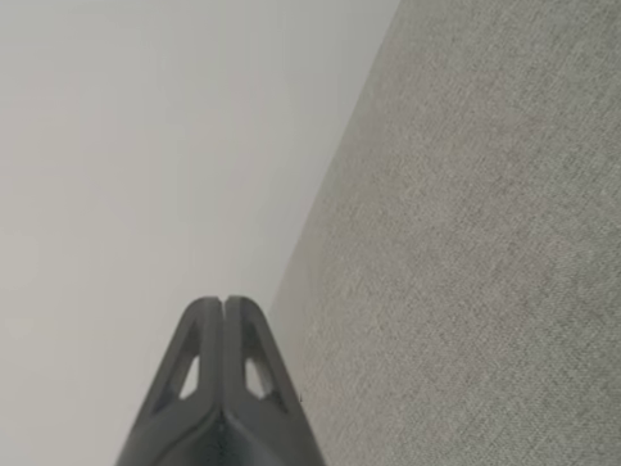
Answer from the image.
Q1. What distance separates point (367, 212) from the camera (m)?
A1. Maybe 0.326 meters.

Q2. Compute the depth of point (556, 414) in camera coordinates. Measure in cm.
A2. It's about 19.0 centimeters away.

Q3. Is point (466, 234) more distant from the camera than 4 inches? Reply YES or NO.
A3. YES

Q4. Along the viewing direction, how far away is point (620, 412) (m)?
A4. 0.172 meters or so.

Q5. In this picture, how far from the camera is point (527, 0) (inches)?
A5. The camera is 9.4 inches from point (527, 0).

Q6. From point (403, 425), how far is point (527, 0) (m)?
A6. About 0.165 meters, straight-line.

